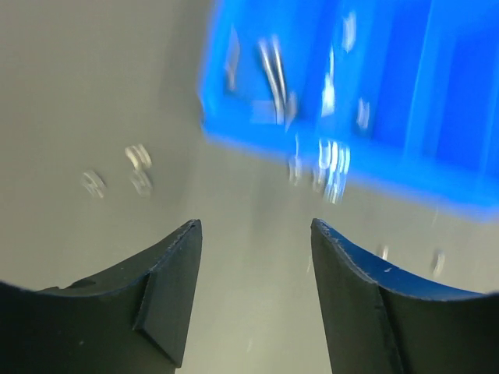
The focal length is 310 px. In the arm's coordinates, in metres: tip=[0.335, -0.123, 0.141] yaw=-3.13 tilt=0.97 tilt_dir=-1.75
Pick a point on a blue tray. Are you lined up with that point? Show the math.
Blue tray: at (392, 78)
Going straight down, the gripper lands at: (220, 218)
Offset right in the image ≈ 0.162 m
Offset up in the image ≈ 0.133 m
Image right, in the arm's axes = (cos(yaw), sin(yaw)) = (cos(-3.13), sin(-3.13)) = (-1.000, -0.012)
Image up, in the arm's axes = (-sin(yaw), cos(yaw)) = (0.012, -1.000)
Move = offset right * image right + offset up * image up = 0.162 * (-1.000, -0.012) + 0.133 * (0.012, -1.000) = (-0.160, -0.135) m
Goal = tip + move = (0.335, -0.123) + (-0.160, -0.135) = (0.175, -0.258) m
Distance to move = sqrt((-0.160)^2 + (-0.135)^2) = 0.209 m
Lined up (within 0.02 m)? 0.209 >= 0.02, so no
